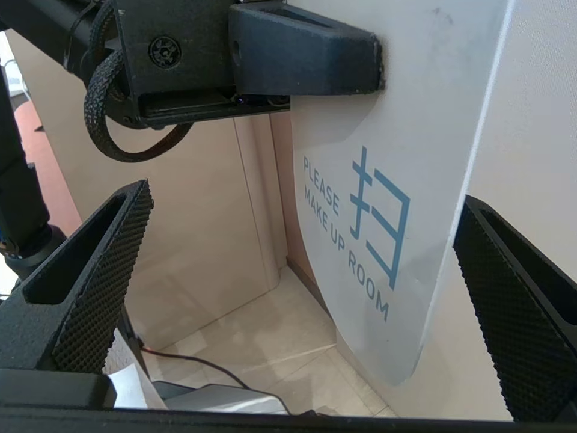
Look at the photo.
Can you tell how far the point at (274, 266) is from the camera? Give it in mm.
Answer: Around 1176 mm.
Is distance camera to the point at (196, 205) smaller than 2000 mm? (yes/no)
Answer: Yes.
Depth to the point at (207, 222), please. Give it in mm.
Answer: Around 955 mm.
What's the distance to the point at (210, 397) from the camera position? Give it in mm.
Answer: Around 759 mm.
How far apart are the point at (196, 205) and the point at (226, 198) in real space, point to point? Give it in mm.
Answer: Around 77 mm.
